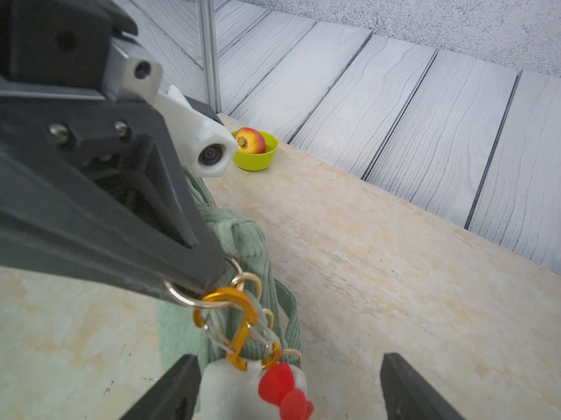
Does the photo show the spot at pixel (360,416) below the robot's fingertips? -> Yes.
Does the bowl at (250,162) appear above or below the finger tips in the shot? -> The bowl at (250,162) appears above the finger tips in the shot.
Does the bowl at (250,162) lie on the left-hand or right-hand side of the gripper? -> I'd say left.
